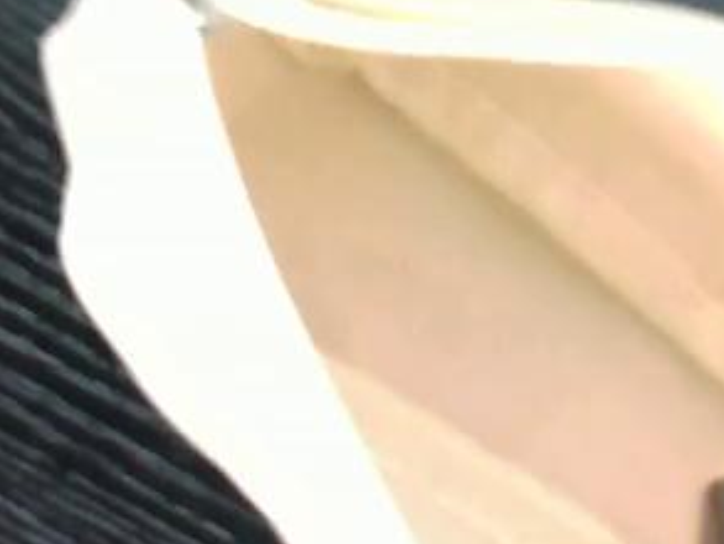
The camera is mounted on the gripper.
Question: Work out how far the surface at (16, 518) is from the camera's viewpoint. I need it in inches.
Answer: I'd estimate 10.0 inches.

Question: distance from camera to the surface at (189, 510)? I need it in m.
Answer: 0.256 metres.

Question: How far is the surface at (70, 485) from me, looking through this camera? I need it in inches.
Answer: It's 10.1 inches away.

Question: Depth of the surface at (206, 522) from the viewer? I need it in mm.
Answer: About 256 millimetres from the camera.

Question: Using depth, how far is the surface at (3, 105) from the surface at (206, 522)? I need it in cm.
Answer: About 7.9 centimetres, straight-line.

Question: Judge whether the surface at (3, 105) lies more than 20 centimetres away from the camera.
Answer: yes

